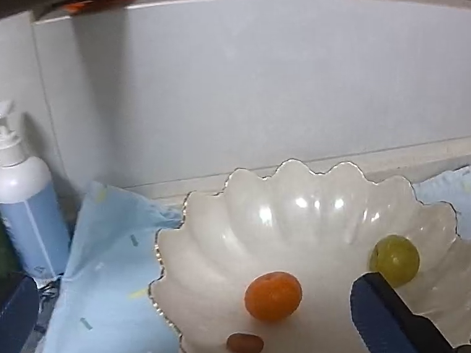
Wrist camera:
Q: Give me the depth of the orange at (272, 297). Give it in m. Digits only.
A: 0.282
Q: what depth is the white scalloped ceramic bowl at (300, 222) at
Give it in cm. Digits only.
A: 39.0
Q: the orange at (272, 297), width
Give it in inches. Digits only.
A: 1.9
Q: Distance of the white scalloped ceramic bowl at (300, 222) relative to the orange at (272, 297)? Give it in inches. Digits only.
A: 5.0
